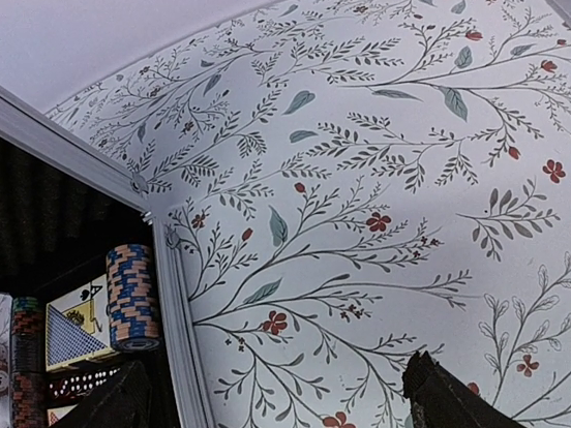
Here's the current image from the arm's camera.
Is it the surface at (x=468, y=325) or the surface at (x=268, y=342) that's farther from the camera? The surface at (x=268, y=342) is the farther one.
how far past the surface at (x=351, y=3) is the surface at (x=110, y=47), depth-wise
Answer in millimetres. 131mm more distance.
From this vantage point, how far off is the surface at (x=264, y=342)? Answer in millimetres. The depth is 210mm.
